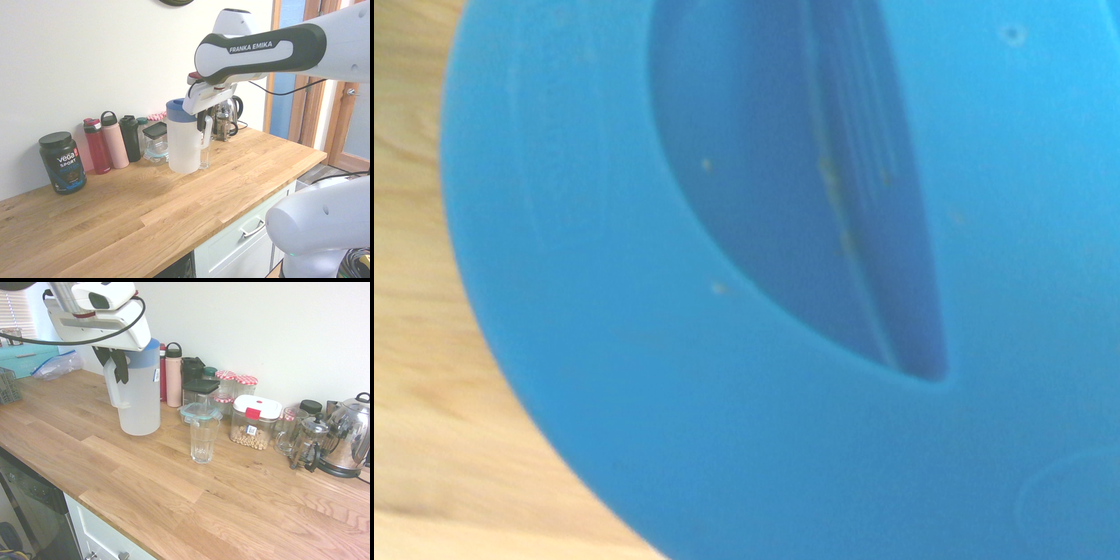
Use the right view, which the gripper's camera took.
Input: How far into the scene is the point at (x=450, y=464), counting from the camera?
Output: 42 centimeters
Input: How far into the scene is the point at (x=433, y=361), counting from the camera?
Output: 45 centimeters
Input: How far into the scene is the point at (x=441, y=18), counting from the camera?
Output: 54 centimeters
